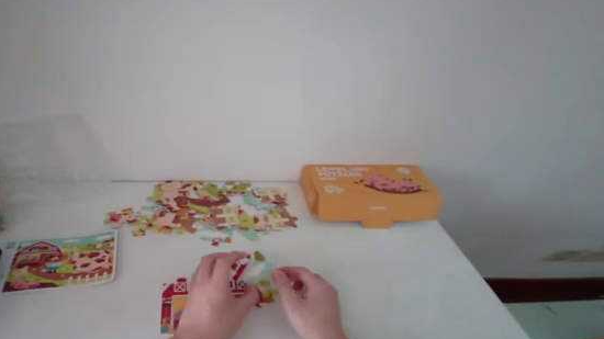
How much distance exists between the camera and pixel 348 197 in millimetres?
643

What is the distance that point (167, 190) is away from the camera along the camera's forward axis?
633 millimetres

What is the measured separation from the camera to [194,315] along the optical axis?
34.8 cm

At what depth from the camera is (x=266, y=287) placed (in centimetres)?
47.9

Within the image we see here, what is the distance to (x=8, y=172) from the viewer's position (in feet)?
1.616

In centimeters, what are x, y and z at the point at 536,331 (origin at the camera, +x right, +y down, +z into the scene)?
(49.6, 47.2, 83.6)

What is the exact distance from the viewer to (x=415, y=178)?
2.349 feet

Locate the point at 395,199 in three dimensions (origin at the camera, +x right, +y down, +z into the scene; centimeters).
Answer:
(16.3, 7.6, 67.3)

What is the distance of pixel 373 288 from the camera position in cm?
53.1

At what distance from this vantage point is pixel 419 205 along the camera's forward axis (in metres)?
0.682

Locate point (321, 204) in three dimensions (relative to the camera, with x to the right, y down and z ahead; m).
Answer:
(0.032, 0.085, 0.629)

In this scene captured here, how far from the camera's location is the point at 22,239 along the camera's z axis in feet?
1.526

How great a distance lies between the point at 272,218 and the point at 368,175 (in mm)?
219

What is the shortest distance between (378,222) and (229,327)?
1.259 feet
